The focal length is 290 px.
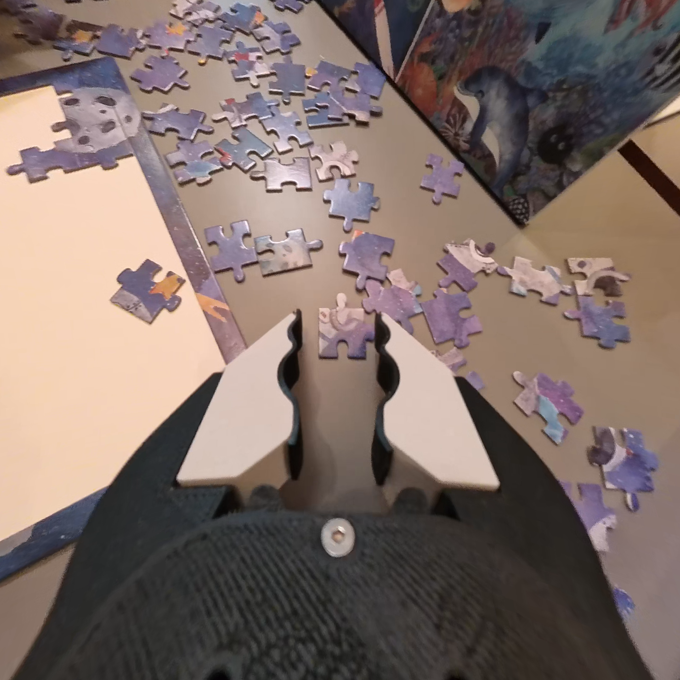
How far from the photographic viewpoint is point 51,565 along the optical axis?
0.13 meters

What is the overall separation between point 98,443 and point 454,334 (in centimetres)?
19.7

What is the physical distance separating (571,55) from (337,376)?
0.21m

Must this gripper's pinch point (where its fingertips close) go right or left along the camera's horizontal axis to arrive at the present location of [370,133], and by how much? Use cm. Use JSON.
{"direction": "right", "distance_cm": 2.3}

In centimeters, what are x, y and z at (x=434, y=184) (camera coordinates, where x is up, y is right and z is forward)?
(10.9, 6.7, 20.1)

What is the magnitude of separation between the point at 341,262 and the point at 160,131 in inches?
6.21

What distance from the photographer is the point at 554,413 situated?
160 mm

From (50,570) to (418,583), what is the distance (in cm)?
17.3

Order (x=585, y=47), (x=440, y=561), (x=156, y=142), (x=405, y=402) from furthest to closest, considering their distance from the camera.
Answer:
1. (x=156, y=142)
2. (x=585, y=47)
3. (x=405, y=402)
4. (x=440, y=561)

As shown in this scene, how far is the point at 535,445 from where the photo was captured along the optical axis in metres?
0.16

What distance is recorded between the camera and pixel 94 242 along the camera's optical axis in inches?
6.72

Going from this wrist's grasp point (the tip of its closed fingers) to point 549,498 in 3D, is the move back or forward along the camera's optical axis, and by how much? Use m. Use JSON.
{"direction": "back", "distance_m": 0.093}

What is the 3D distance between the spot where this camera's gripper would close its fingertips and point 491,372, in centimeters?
9.5

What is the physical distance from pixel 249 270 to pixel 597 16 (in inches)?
8.47

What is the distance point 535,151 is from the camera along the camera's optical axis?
17.4 cm

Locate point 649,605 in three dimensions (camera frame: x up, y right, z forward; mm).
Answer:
(-128, 149, 137)

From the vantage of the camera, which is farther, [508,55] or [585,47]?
[508,55]

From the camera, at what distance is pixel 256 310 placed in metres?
0.17

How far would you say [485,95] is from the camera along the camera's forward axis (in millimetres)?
183

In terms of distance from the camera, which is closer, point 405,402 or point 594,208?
point 405,402

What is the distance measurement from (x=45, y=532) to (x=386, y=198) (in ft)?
0.84

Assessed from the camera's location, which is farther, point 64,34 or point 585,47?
point 64,34

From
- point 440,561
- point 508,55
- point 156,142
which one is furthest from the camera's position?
point 156,142

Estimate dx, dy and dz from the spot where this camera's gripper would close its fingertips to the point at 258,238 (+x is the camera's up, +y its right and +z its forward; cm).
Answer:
(4.9, -5.1, 2.6)

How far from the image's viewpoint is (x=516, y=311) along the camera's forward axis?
179 millimetres

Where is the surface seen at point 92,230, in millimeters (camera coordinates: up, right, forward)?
(66, -150, 172)

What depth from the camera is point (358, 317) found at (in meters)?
0.17
